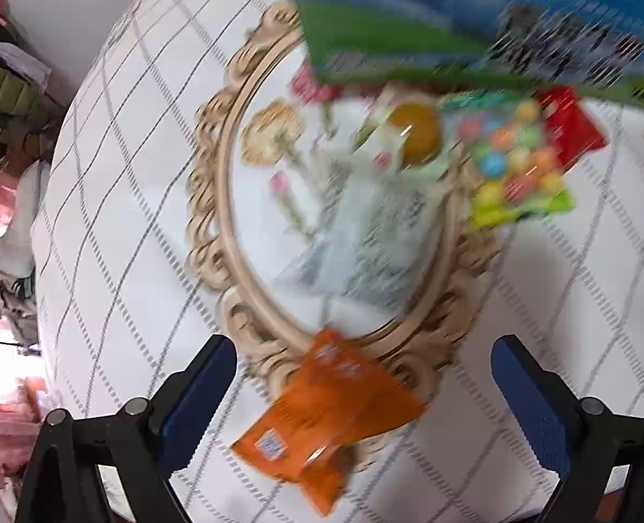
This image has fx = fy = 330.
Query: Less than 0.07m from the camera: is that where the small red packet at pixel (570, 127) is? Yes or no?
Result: no
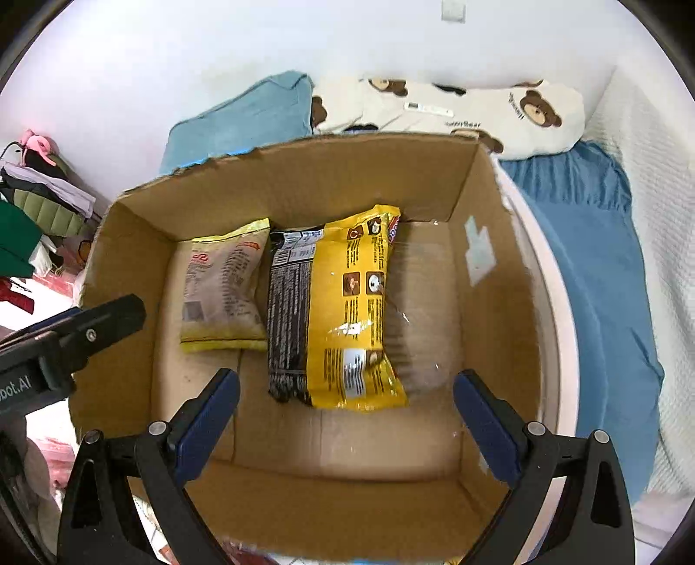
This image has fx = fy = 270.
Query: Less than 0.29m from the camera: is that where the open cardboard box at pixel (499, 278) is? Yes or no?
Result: yes
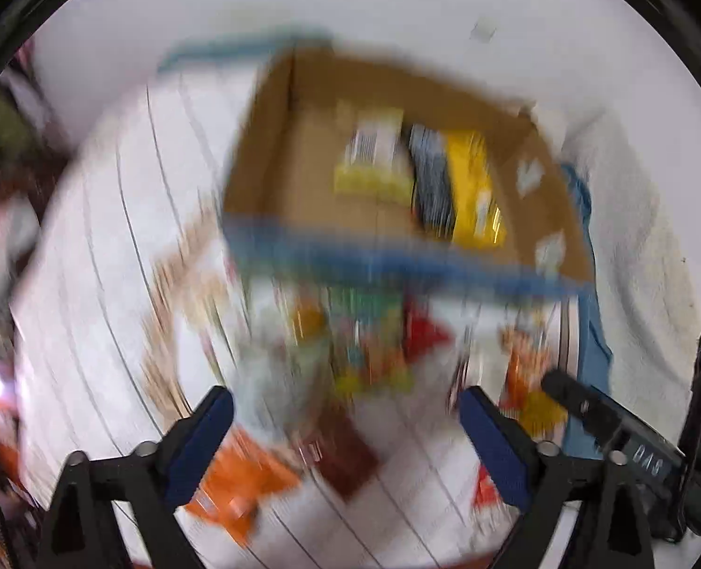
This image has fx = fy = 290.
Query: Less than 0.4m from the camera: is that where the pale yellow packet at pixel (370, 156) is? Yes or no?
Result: yes
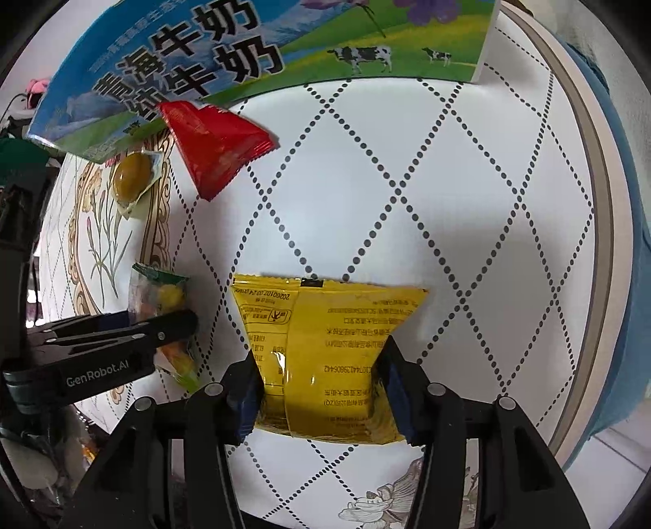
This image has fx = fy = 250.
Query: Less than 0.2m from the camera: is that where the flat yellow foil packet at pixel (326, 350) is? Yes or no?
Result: yes
